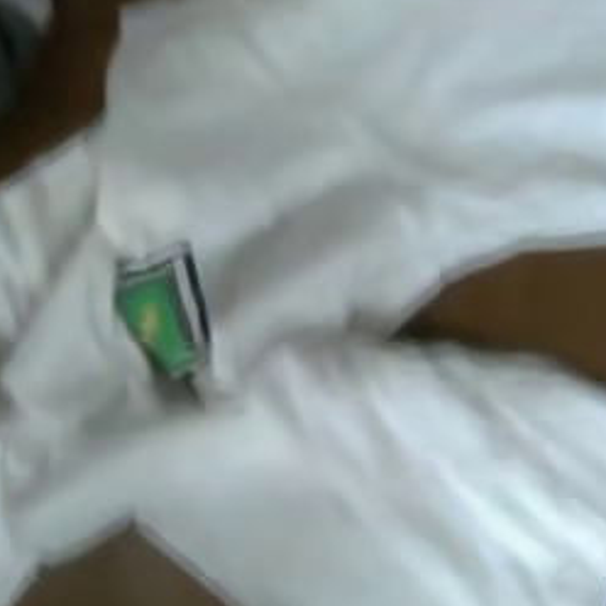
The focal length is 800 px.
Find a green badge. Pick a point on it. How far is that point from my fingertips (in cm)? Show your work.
Where the fingertips would meet: pixel (235, 601), depth: about 9.5 cm
Green badge: pixel (164, 301), depth: about 45.1 cm
Forward = object depth - fingertip depth = 45.1 - 9.5 = 35.6 cm
Right of the fingertips: about -4.1 cm
Down from the fingertips: about -3.9 cm
Total distance = sqrt(forward^2 + right^2 + down^2) = sqrt(35.6^2 + (-4.1)^2 + (-3.9)^2) = 36.0 cm
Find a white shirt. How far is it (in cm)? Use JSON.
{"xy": [367, 362], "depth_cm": 38.8}
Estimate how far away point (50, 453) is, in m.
0.444
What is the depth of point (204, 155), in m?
0.455
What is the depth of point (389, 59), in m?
0.466
